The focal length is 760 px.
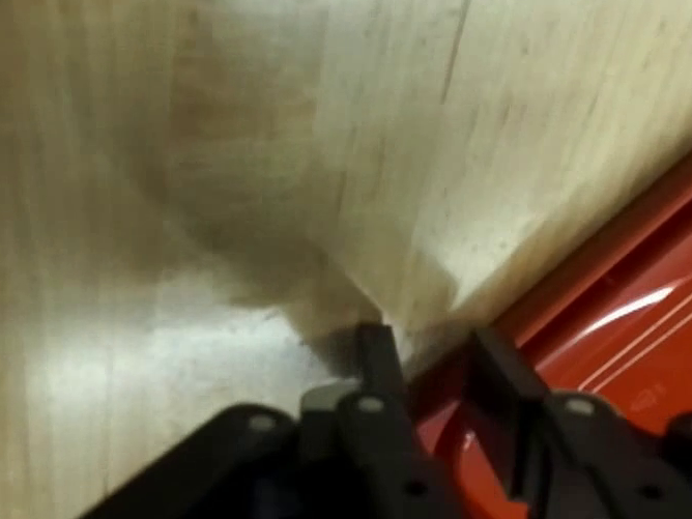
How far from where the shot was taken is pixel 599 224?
0.604 ft

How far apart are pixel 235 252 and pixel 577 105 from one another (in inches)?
3.04

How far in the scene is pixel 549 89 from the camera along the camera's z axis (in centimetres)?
15.9

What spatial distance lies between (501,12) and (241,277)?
71mm

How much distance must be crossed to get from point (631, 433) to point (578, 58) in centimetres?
7.6

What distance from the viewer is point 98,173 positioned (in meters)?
0.132

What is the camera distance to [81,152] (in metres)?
0.129

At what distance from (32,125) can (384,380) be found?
0.076 meters

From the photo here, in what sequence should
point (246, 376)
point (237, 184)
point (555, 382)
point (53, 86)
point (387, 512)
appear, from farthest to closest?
point (555, 382), point (246, 376), point (237, 184), point (53, 86), point (387, 512)

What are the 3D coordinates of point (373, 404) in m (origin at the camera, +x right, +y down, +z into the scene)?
(0.004, 0.024, 0.126)

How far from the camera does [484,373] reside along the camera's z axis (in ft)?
0.527

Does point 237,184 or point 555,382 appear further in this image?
point 555,382

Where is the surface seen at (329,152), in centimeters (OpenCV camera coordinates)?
(-0.3, -2.0, 14.8)

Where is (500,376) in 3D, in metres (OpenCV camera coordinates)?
(0.030, 0.023, 0.150)

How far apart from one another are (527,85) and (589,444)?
0.075 meters

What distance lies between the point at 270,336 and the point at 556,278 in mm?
70

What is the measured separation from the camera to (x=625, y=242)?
0.179m

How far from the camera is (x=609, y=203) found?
182 millimetres

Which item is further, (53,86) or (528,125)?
(528,125)

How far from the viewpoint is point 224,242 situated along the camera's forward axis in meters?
0.149

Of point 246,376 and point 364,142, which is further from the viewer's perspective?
point 246,376

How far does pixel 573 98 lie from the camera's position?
162 millimetres

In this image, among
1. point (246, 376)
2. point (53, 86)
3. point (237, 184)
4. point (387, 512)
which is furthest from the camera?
point (246, 376)
